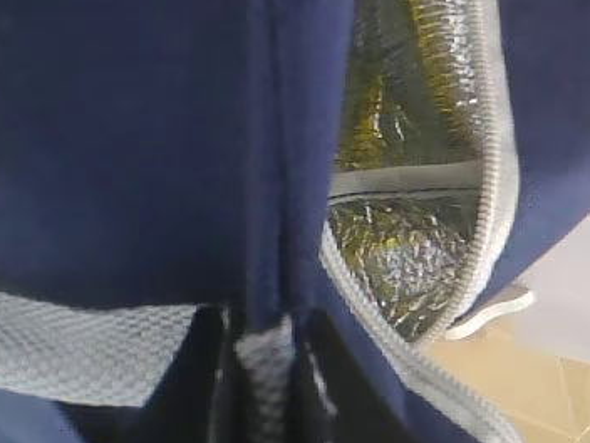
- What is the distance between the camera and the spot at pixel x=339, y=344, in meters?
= 0.106
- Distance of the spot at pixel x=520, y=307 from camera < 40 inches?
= No.
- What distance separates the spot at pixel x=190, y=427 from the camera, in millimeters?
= 87
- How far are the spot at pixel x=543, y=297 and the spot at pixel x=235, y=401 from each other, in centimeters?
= 142.5
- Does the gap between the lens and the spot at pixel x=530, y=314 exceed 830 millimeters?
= Yes.
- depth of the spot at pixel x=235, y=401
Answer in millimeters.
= 101
